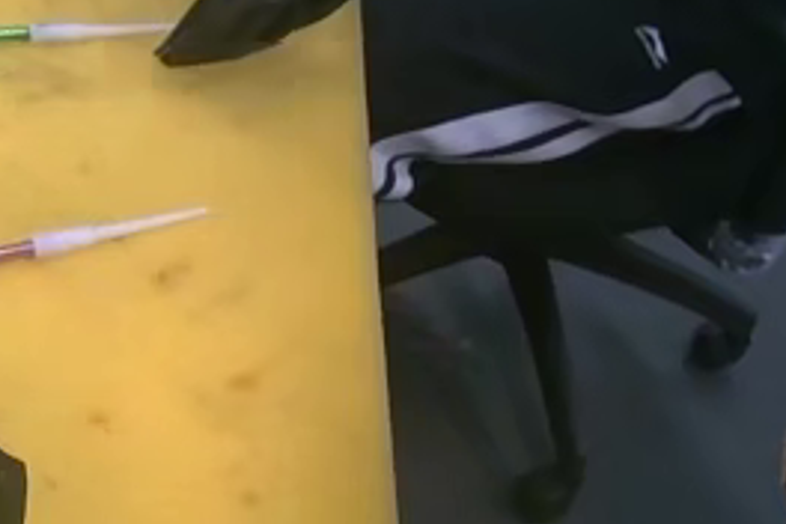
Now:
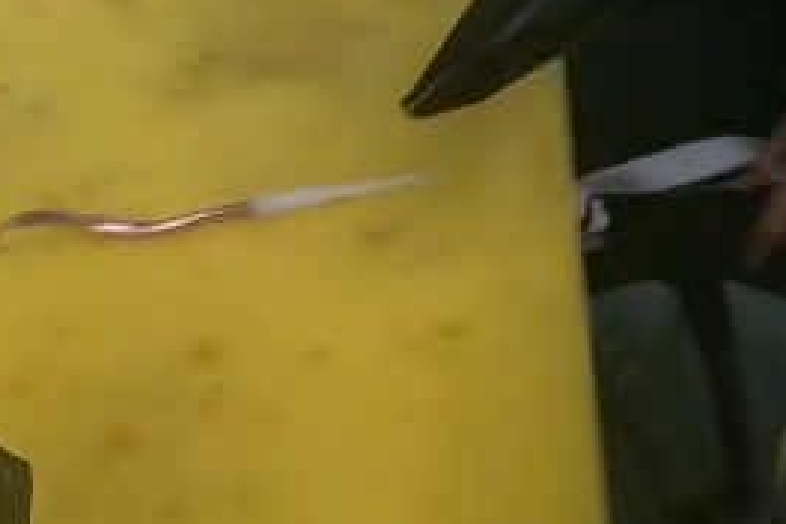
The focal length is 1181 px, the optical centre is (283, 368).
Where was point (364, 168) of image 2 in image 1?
[155, 199]
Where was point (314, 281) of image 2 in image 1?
[97, 330]
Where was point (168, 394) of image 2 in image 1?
out of view
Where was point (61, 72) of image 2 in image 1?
out of view
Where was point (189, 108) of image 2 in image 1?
out of view
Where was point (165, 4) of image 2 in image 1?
out of view
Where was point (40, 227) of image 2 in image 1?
out of view
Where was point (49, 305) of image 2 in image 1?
out of view
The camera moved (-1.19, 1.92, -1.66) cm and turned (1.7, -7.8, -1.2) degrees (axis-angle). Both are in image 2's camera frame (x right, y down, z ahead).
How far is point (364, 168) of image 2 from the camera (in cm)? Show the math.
Match in image 1: (155, 199)
Lens distortion: small
Without the rotation = (155, 199) rotated by (-1.7, 7.8, 1.2) degrees = (320, 235)
Parallax in y = 235 - 168 = 67 px
Pixels from centre = 235 - 368 = -133 px
Depth = (focal length * move down - pixels from centre * move ahead) / parallax = (1181 * 1.92 - (-133) * (-1.66)) / 67 = (2267.52 - 220.78) / 67 = 2046.74 / 67 = 30.5 cm
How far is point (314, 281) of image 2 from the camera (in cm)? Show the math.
Match in image 1: (97, 330)
Lens distortion: small
Without the rotation = (97, 330) rotated by (-1.7, 7.8, 1.2) degrees = (260, 363)
Parallax in y = 363 - 281 = 82 px
Pixels from centre = 363 - 368 = -5 px
Depth = (focal length * move down - pixels from centre * move ahead) / parallax = (1181 * 1.92 - (-5) * (-1.66)) / 82 = (2267.52 - 8.3) / 82 = 2259.22 / 82 = 27.6 cm
